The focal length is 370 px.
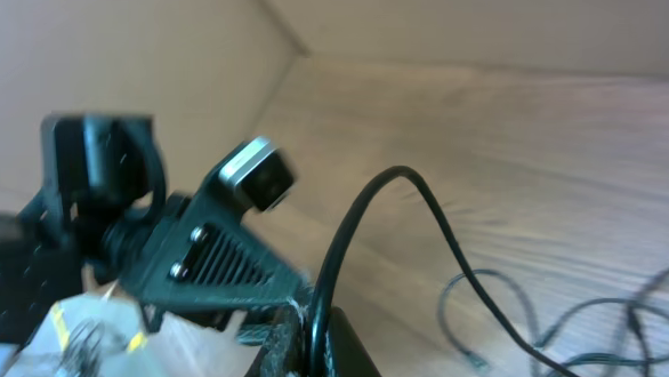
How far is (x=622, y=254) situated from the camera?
44.0cm

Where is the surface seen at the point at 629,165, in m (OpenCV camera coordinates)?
(0.371, -0.029, 0.475)

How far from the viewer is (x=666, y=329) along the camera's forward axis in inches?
15.52

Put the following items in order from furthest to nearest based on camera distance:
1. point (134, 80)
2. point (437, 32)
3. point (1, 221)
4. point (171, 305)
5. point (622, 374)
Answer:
point (134, 80) > point (437, 32) > point (622, 374) > point (1, 221) > point (171, 305)

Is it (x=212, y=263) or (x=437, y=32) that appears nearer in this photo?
(x=212, y=263)

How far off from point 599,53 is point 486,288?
1.166 ft

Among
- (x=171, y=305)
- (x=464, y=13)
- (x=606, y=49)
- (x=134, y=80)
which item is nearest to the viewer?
(x=171, y=305)

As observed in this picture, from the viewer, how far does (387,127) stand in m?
0.718

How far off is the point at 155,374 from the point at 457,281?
0.673 metres

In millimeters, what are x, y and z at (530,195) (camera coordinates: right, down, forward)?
(272, 11, 523)

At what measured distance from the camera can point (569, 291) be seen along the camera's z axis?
452mm

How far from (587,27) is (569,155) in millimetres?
166

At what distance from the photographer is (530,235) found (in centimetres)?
50.2

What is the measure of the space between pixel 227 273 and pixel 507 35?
56.7 cm

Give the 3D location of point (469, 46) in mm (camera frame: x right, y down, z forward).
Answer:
(228, -240, 631)

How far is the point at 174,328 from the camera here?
2.656 ft

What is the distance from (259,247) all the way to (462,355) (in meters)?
0.402

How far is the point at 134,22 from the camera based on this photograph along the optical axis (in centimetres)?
71.9

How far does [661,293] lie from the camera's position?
408mm

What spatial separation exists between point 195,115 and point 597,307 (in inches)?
32.24

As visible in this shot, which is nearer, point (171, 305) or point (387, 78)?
point (171, 305)

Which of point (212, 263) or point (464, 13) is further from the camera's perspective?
point (464, 13)

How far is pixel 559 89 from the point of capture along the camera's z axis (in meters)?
0.566
